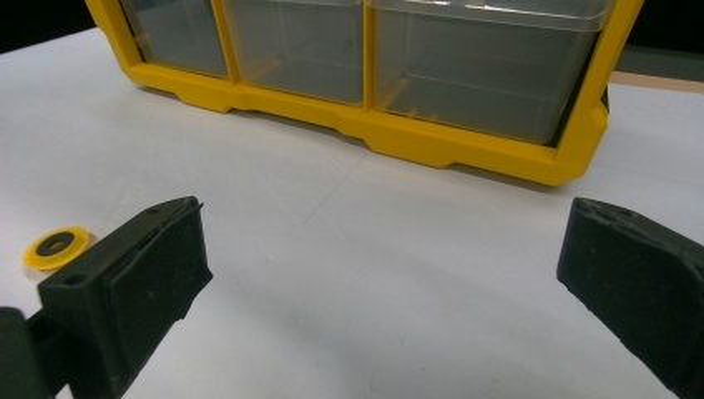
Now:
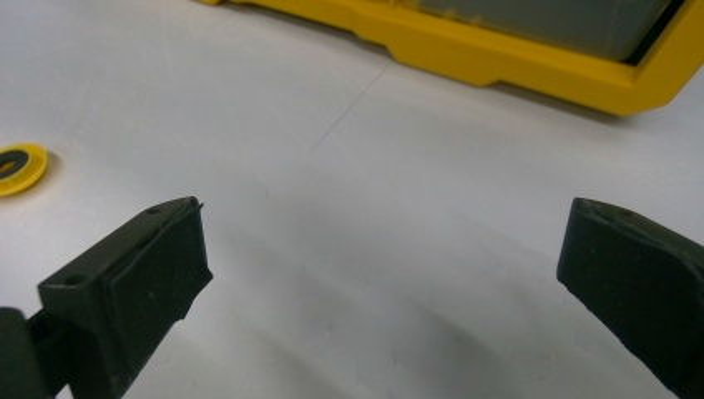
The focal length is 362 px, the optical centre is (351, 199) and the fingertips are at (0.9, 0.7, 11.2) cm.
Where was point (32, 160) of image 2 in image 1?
[77, 239]
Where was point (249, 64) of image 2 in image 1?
[253, 157]
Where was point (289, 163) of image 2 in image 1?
[285, 235]
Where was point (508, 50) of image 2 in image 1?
[458, 139]
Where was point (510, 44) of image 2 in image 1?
[459, 134]
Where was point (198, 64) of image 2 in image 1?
[211, 159]
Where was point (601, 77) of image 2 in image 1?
[531, 157]
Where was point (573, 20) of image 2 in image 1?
[503, 116]
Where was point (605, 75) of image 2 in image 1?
[533, 155]
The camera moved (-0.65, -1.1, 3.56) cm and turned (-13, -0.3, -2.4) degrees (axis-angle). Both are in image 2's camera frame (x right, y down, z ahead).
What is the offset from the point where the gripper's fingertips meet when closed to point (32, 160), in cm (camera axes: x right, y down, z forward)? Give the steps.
Same point in image 1: (77, 239)
Lens distortion: small
Without the rotation = (77, 239) rotated by (13, 0.3, 2.4) degrees = (79, 145)
Parallax in x = 79 - 32 = 47 px
Pixels from centre = 79 - 351 = -272 px
Depth = (focal length * move right - pixels from centre * move ahead) / parallax = (362 * (-0.65) - (-272) * 3.56) / 47 = (-235.3 - (-968.32)) / 47 = 733.02 / 47 = 15.6 cm
Right of the camera ~ -13.9 cm
Down from the camera ~ -1.7 cm
From the fingertips = (right, down, depth) - fingertips = (-13.9, -1.7, 15.6) - (0.9, 0.7, 11.2) = (-14.8, -2.4, 4.4) cm
Would closing now pinch that exact spot? no
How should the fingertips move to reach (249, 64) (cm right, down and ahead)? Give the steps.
Same point in image 1: (253, 157)
Lens distortion: small
Without the rotation = (253, 157) rotated by (13, 0.3, 2.4) degrees = (253, 66)
Parallax in x = 253 - 249 = 4 px, too small to triangulate
Estimated depth ~ 21.0 cm
Right of the camera = (x - centre x) * depth / focal length = (249 - 351) * 21.0 / 362 = -5.9 cm
Down from the camera = (y - centre y) * depth / focal length = (64 - 199) * 21.0 / 362 = -7.8 cm
From the fingertips = (right, down, depth) - fingertips = (-5.9, -7.8, 21.0) - (0.9, 0.7, 11.2) = (-6.8, -8.5, 9.8) cm
Would closing now pinch that exact spot? no
